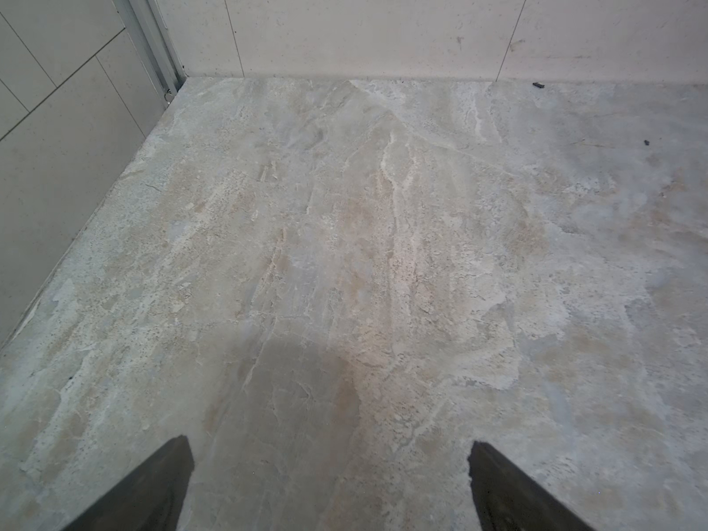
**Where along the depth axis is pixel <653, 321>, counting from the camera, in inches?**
Maybe 7.3 in.

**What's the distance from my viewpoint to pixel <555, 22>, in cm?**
Roughly 30.1 cm from the viewpoint.

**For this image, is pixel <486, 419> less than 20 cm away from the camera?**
Yes.

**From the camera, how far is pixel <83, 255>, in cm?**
It's about 21.4 cm away.

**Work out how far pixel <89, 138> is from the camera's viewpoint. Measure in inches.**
Pixel <89, 138> sits about 10.7 in away.

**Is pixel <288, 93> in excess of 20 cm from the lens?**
Yes.

